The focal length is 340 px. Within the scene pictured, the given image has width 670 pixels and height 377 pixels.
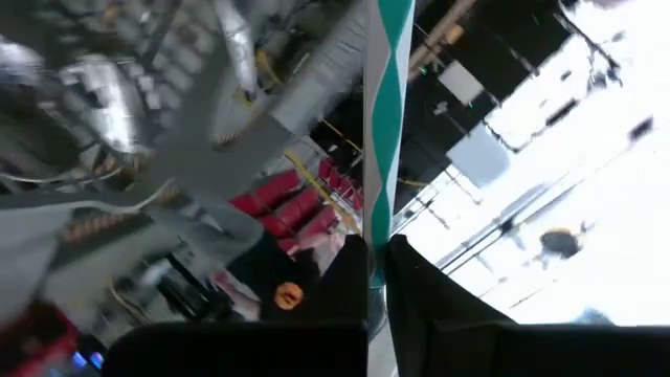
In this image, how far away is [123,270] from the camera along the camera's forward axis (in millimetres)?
3138

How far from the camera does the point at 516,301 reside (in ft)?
10.852

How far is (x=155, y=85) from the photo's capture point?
0.159 metres

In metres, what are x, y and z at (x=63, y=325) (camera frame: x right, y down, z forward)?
(-1.893, 0.933, 2.320)

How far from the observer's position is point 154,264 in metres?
3.519

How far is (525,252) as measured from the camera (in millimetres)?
3146

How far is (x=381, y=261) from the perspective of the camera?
9.2 centimetres

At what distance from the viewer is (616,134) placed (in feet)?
8.919

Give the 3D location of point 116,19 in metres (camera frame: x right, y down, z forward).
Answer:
(-0.095, -0.074, 0.145)

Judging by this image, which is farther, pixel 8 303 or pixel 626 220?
pixel 626 220

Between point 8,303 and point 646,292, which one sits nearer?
point 8,303

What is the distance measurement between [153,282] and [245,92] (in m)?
3.973

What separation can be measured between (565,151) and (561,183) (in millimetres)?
287

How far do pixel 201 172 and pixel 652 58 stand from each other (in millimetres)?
3618

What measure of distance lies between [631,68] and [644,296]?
77.51 inches

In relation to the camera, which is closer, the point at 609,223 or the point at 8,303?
the point at 8,303

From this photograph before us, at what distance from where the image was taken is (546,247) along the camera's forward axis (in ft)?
10.175
